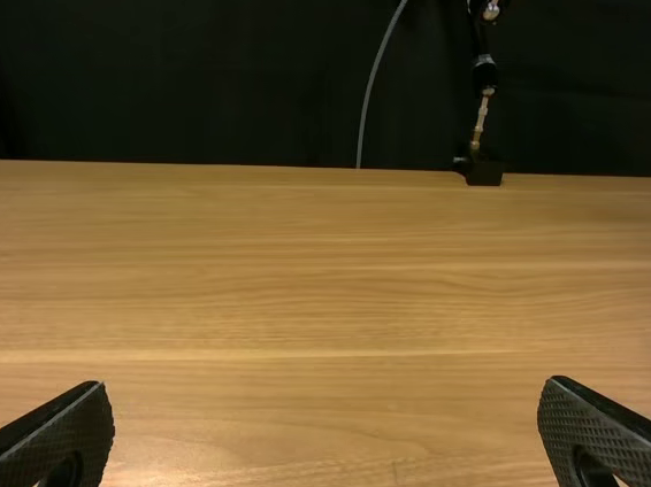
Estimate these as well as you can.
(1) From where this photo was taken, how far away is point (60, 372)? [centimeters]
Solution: Approx. 28.1 centimeters
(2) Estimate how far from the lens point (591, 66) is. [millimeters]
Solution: Approx. 661 millimeters
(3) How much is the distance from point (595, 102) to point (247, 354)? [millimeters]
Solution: Approx. 667 millimeters
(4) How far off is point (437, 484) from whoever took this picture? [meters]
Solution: Approx. 0.234 meters
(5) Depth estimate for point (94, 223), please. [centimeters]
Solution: Approx. 44.9 centimeters
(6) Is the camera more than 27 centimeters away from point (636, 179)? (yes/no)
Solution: Yes
